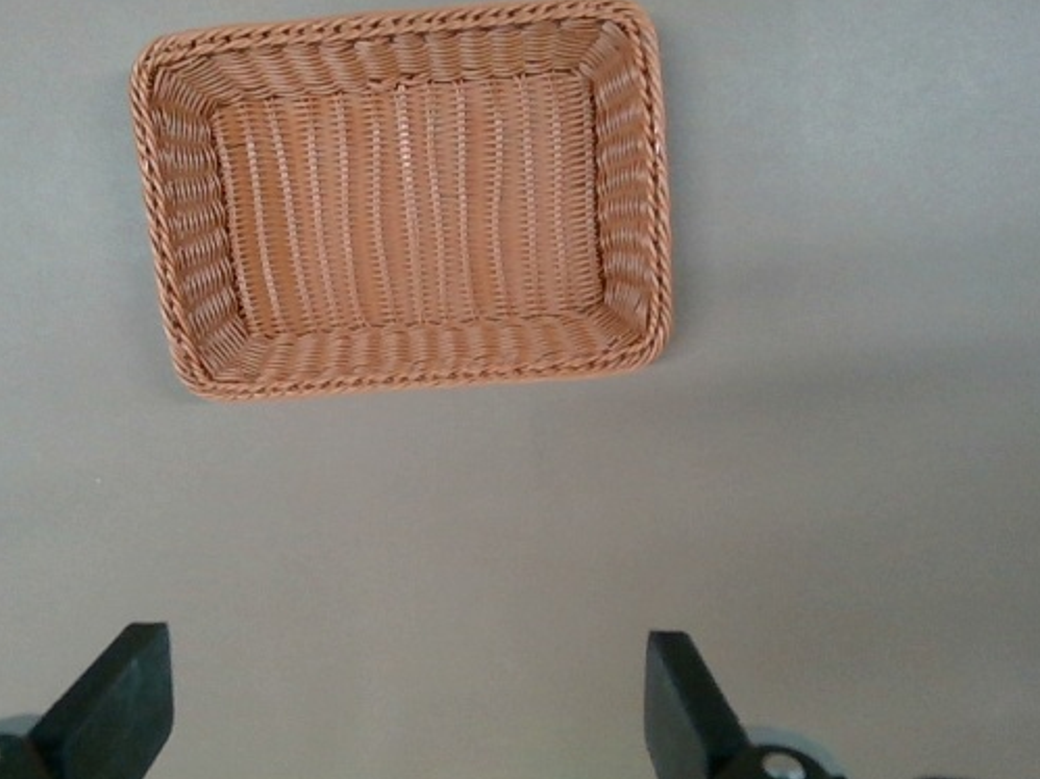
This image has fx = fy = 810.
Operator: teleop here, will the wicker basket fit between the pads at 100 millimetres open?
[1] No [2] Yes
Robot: 1
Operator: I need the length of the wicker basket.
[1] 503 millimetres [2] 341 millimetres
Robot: 2
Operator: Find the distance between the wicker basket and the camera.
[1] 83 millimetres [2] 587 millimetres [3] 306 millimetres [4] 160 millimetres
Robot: 2
